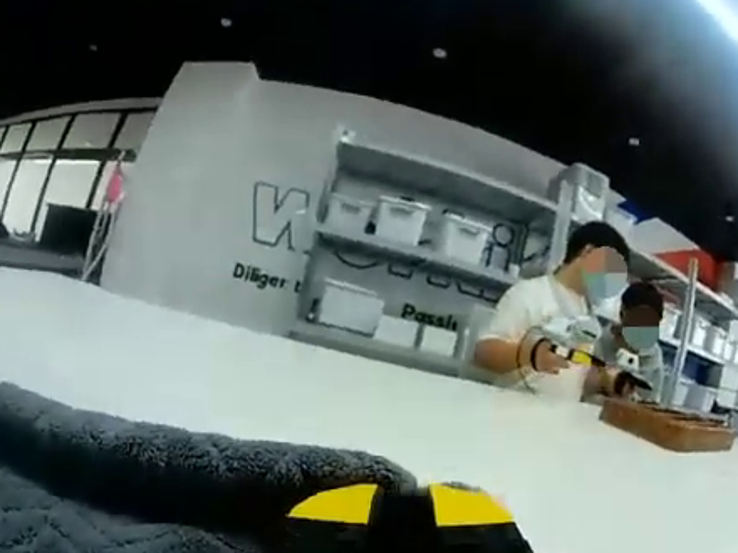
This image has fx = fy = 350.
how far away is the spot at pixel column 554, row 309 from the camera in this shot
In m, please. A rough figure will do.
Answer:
1.07 m
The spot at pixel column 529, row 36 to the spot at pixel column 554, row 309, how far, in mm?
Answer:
1739 mm
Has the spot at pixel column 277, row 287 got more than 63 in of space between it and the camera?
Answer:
yes
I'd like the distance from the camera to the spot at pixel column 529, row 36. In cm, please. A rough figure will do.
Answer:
164 cm
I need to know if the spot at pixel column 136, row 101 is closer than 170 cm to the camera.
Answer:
no
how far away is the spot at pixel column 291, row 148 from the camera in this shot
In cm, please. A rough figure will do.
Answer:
267 cm
